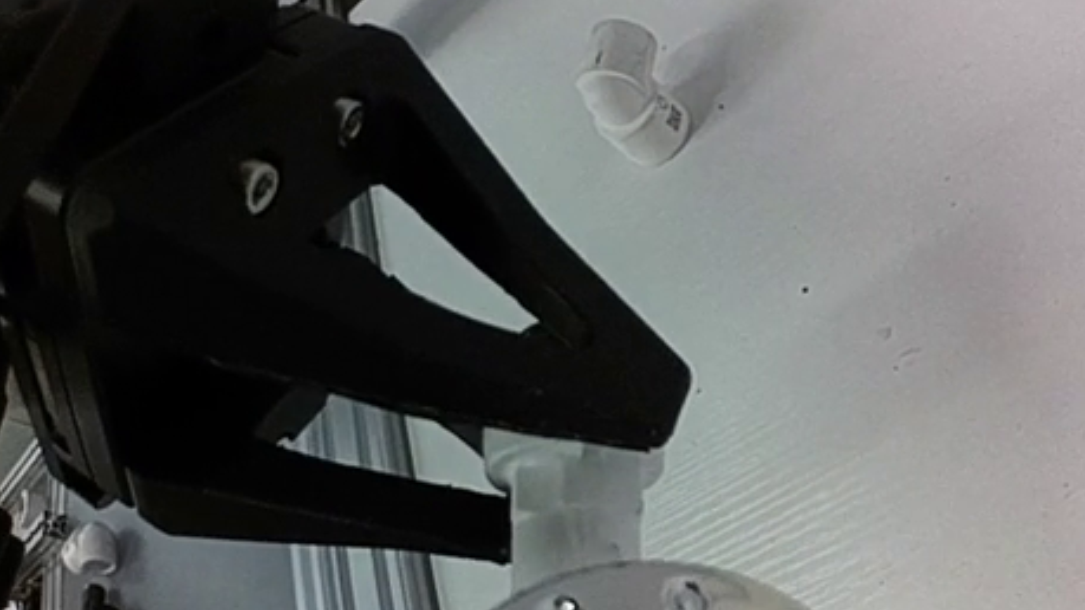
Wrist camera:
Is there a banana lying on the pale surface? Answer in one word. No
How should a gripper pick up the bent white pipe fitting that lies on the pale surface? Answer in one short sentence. Close the fingers gently across one of its short arms, since its rounded shape could roll or slip.
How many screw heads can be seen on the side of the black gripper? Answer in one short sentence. Two screw heads can be seen on the side of the black gripper.
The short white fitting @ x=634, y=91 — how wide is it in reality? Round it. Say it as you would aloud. Four centimetres.
